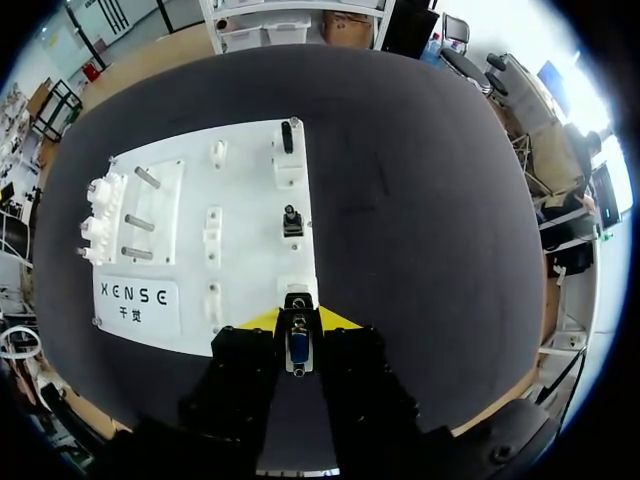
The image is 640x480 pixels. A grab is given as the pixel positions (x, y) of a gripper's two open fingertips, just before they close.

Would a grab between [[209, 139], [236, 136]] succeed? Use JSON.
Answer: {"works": false, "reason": "misses"}

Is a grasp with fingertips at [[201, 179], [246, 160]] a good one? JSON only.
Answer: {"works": false, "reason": "misses"}

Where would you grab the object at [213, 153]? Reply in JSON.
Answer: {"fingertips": [[206, 154], [233, 153]]}

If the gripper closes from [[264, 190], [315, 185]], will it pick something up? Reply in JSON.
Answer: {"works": false, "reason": "slips"}

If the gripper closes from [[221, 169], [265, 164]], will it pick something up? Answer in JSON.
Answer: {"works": false, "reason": "misses"}

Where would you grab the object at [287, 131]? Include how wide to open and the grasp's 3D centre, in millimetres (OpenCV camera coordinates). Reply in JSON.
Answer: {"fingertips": [[265, 156], [310, 153]], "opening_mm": 41, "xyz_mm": [-19, -72, 184]}

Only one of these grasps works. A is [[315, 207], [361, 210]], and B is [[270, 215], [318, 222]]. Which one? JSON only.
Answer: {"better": "B", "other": "misses"}

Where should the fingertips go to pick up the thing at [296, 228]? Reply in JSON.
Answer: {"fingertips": [[272, 225], [315, 225]]}

